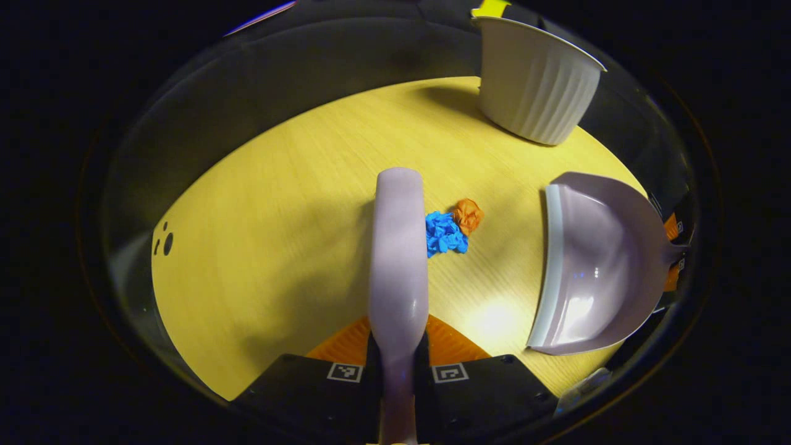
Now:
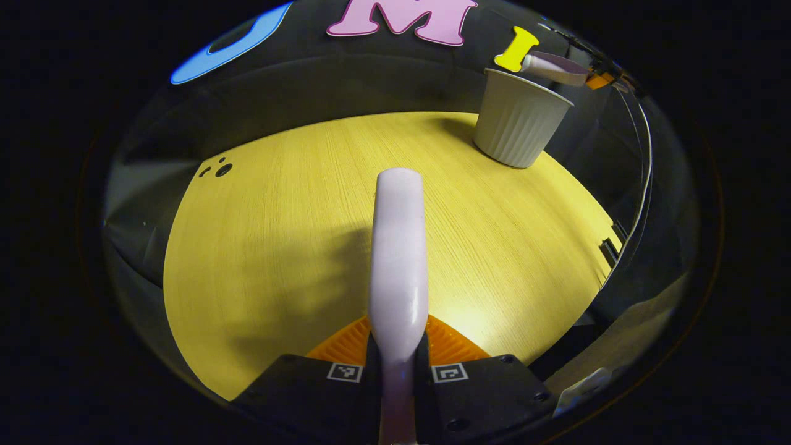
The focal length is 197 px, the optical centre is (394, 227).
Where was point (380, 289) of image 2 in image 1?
moved
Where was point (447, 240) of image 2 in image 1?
hidden
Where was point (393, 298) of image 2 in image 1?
moved
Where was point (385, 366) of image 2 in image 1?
on the gripper
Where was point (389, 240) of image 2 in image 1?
moved
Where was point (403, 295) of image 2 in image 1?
moved
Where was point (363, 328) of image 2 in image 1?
on the gripper
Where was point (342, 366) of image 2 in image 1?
on the gripper
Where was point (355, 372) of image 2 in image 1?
on the gripper
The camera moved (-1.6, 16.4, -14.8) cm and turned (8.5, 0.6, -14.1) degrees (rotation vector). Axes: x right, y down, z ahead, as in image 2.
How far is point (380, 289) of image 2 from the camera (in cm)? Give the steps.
In image 1: it moved, so can't triangulate
Depth by eye ≈ 10.9 cm
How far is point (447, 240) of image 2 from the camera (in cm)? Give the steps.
In image 1: hidden, so can't triangulate
Depth by eye ≈ 25.8 cm
